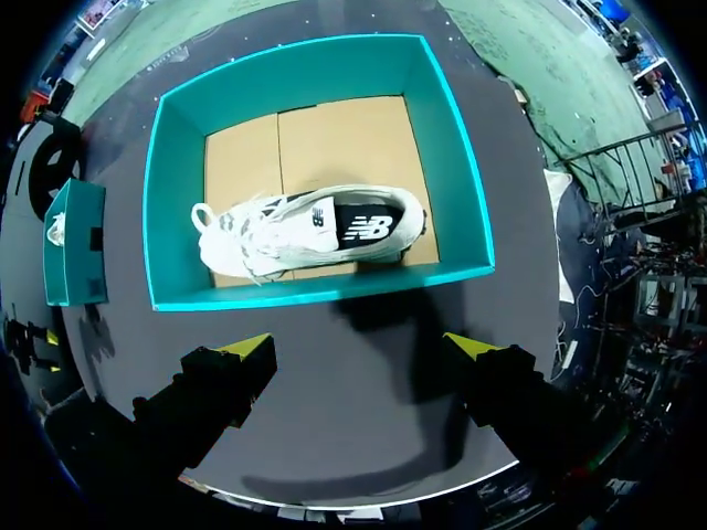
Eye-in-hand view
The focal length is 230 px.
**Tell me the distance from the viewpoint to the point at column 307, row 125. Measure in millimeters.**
322 millimeters

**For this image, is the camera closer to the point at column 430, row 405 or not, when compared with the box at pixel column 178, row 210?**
no

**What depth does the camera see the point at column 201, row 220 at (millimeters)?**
310 millimeters

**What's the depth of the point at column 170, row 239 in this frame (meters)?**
0.23 meters

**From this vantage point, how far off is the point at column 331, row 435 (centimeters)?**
33 centimeters

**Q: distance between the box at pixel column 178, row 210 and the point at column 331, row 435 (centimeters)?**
44 centimeters

